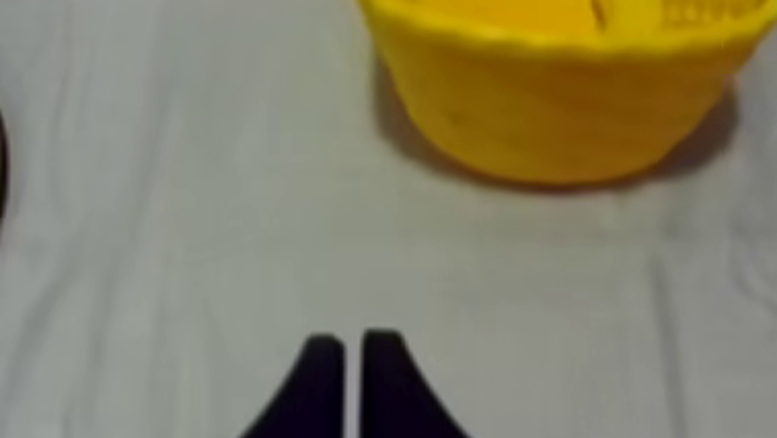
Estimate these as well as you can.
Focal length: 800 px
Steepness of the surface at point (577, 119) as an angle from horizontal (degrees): 82
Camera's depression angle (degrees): 56
